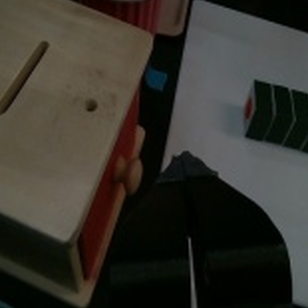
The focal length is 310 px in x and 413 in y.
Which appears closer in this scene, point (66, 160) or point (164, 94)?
point (66, 160)

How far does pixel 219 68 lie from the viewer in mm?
411

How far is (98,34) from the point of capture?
0.227 m

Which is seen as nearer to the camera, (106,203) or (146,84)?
(106,203)

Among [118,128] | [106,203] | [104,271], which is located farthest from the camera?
[106,203]

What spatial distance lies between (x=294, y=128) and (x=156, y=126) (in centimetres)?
15.7

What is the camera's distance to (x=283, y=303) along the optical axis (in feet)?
0.232

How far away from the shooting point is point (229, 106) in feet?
1.249

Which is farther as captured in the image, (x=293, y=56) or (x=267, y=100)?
(x=293, y=56)

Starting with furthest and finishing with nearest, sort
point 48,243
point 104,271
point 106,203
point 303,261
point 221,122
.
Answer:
point 221,122 > point 303,261 > point 106,203 > point 48,243 > point 104,271

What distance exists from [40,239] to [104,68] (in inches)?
3.68

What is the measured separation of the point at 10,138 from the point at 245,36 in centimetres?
37.0

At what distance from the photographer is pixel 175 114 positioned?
0.366m

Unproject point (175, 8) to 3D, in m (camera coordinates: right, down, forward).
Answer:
(0.033, -0.166, 0.454)

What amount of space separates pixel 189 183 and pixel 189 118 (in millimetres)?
257

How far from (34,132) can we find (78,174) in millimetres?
34

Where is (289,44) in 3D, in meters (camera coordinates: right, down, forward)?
(0.209, -0.126, 0.450)

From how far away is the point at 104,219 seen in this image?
0.252 metres

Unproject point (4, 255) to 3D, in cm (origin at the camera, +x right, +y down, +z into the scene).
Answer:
(-10.6, 5.4, 23.0)

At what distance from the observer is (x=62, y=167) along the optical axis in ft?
0.574

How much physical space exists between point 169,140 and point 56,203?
0.197 metres

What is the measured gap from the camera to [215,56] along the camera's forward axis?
1.381ft

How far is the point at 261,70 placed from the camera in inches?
16.45
